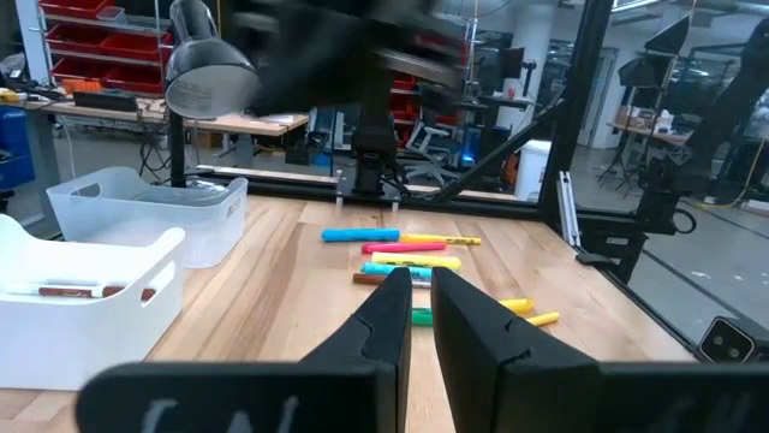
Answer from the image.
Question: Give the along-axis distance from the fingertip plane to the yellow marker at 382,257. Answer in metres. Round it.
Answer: approximately 0.39 metres

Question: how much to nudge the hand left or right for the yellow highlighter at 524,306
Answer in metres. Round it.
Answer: right by 0.15 metres

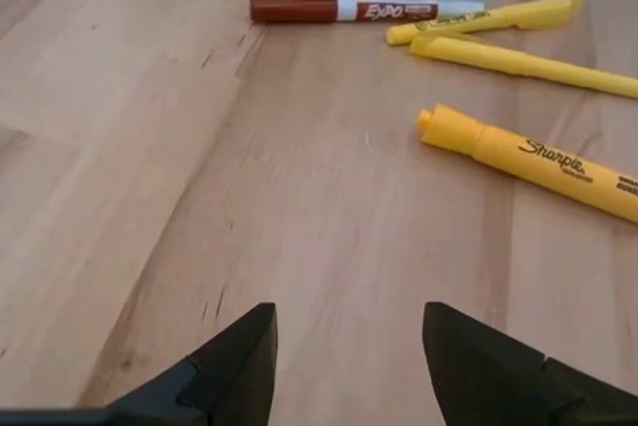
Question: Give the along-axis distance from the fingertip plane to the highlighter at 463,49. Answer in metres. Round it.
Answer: approximately 0.16 metres

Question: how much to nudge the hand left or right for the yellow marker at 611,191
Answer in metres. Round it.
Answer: right by 0.12 metres

